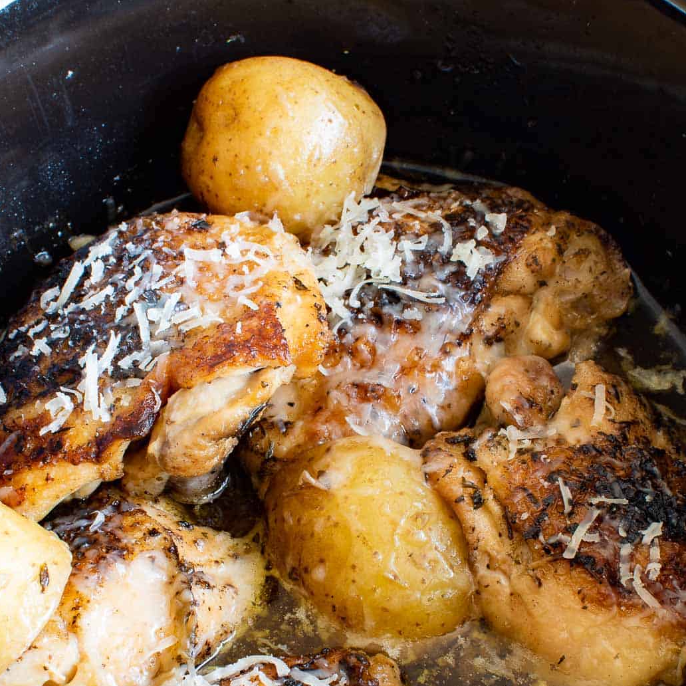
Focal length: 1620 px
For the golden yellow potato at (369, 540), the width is 4.2 cm.
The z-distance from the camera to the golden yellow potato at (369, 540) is 42.0 cm.
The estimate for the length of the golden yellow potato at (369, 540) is 6.0 cm.
